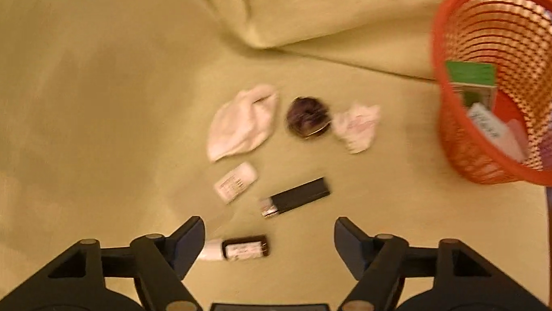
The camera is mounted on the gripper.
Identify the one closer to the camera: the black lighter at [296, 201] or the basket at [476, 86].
the basket
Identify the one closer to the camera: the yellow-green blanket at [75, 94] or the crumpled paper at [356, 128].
the yellow-green blanket
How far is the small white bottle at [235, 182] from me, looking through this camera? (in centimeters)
32.9 centimeters
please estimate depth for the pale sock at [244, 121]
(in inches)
13.2 inches
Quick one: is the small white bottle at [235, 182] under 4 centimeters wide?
yep
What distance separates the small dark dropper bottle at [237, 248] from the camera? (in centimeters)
29.9 centimeters
